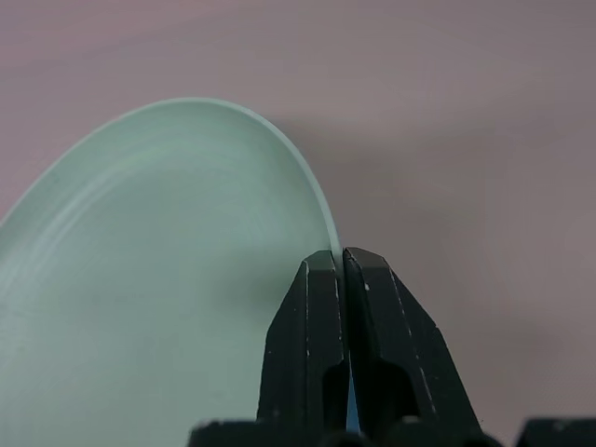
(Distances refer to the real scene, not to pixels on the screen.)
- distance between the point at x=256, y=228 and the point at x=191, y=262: 32 millimetres
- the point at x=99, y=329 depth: 152 millimetres
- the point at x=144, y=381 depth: 130 millimetres
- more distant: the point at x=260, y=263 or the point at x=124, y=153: The point at x=124, y=153
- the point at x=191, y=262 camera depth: 144 millimetres
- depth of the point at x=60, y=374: 153 millimetres
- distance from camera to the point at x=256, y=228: 132 millimetres
